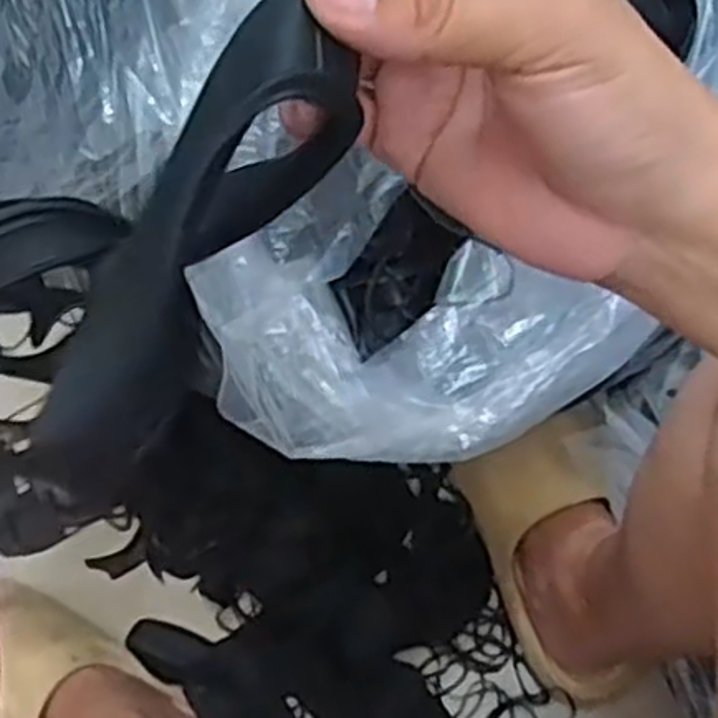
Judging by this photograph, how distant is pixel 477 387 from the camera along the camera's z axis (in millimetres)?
535

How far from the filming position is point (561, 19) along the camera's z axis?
0.22 metres

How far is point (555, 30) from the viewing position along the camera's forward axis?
0.721ft

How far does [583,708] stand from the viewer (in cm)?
78.5

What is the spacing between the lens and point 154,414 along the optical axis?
732mm

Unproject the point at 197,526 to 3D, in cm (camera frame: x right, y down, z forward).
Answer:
(-12.3, 12.6, 75.7)

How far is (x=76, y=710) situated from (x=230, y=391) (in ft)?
1.05

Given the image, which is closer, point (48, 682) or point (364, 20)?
point (364, 20)

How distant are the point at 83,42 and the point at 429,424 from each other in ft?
0.91

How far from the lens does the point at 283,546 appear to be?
761mm

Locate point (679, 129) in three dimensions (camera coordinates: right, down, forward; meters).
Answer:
(0.076, -0.055, 0.234)

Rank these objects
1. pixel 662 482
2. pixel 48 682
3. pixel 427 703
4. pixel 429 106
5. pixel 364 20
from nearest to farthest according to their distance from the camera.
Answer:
pixel 364 20 < pixel 429 106 < pixel 662 482 < pixel 48 682 < pixel 427 703

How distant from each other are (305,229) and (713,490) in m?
0.23

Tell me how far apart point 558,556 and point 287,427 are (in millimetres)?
297

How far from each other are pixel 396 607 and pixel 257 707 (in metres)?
0.13

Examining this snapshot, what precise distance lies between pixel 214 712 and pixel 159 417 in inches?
8.77

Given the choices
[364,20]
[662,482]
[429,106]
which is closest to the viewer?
[364,20]

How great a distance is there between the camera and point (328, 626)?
0.77 metres

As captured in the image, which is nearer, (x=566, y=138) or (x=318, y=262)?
(x=566, y=138)

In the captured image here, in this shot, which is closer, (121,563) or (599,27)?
(599,27)

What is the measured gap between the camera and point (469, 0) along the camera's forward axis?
221 millimetres

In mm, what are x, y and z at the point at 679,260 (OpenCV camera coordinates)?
(83, -26, 259)

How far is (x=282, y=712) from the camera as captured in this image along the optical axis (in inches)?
30.44
